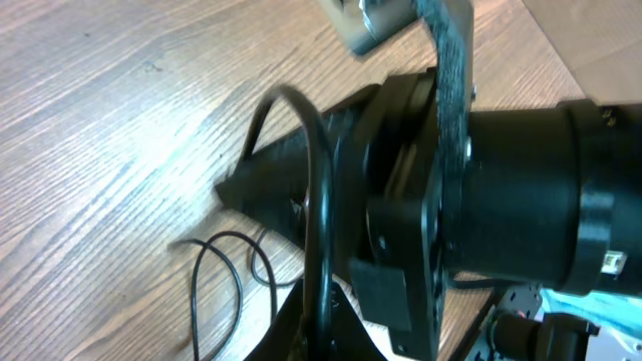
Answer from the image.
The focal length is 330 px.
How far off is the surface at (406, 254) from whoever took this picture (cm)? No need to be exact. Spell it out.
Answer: eight centimetres
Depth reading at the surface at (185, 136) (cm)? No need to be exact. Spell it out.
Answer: thirty-nine centimetres
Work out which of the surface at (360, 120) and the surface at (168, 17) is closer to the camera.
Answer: the surface at (360, 120)
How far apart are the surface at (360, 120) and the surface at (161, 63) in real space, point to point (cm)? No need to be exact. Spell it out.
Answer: thirty-six centimetres
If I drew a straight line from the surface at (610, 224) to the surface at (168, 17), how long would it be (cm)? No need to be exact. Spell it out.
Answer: forty-six centimetres
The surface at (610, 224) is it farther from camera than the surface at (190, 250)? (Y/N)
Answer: N
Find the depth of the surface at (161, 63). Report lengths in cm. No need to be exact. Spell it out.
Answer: thirty-nine centimetres
